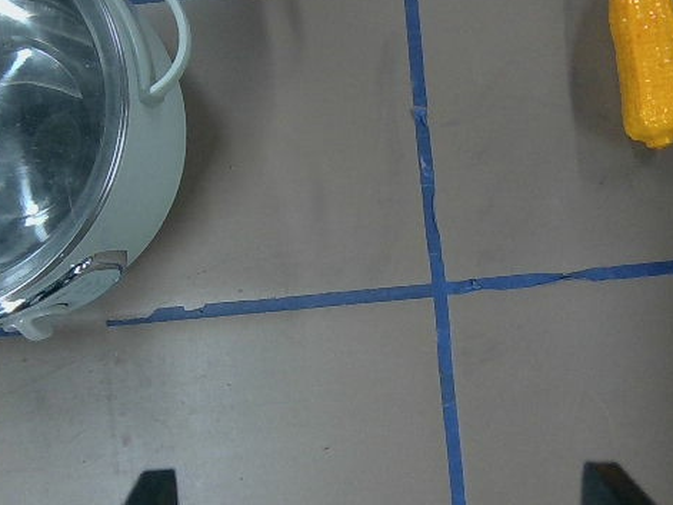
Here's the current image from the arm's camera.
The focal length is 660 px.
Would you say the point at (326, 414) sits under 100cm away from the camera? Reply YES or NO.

YES.

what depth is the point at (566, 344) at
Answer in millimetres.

483mm.

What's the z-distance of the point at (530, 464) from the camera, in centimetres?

49cm.

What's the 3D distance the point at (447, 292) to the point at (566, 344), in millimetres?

93mm.

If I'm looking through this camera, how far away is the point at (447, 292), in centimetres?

49cm.

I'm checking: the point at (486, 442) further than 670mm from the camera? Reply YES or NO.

NO.

